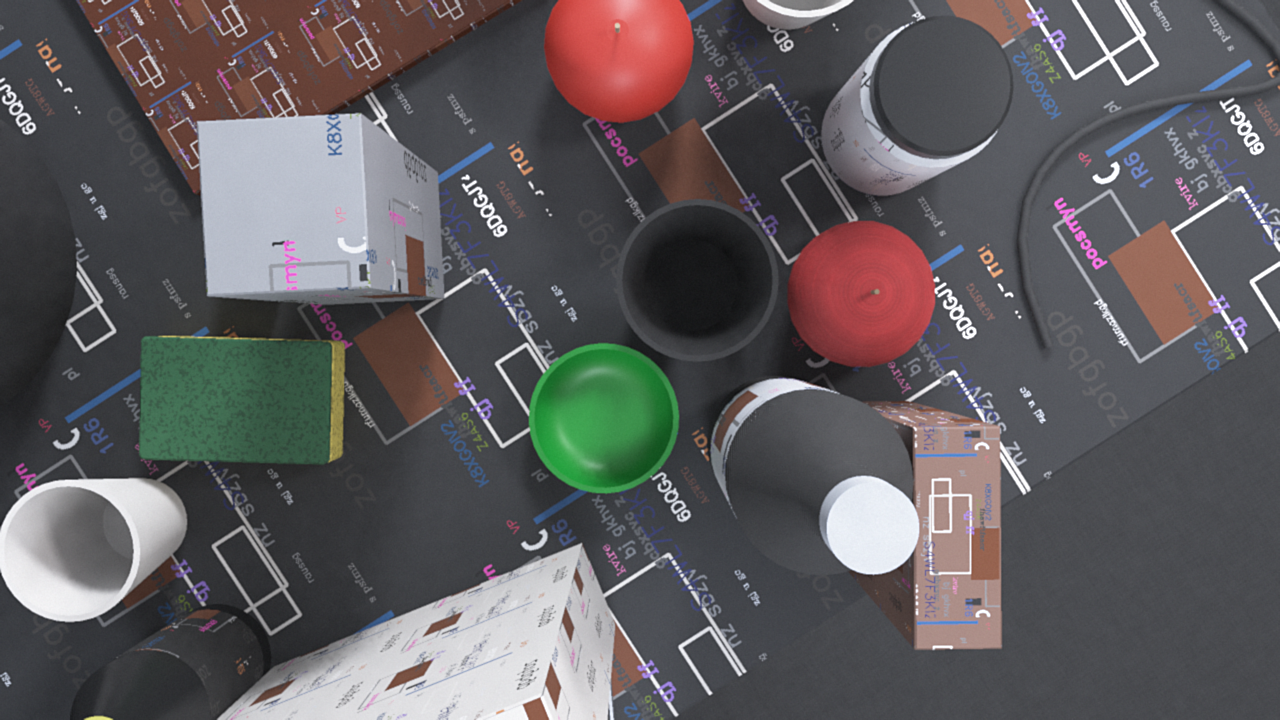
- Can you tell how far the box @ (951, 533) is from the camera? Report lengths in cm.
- 53.0 cm
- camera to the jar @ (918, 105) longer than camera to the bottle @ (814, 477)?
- Yep
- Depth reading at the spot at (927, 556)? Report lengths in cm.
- 53.0 cm
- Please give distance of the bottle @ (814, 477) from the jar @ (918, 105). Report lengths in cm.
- 19.1 cm
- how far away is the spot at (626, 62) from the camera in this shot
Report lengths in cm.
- 63.6 cm
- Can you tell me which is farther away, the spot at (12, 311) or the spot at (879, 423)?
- The spot at (12, 311)
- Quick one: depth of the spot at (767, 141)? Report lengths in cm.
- 70.7 cm
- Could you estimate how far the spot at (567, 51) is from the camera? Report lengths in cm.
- 64.2 cm
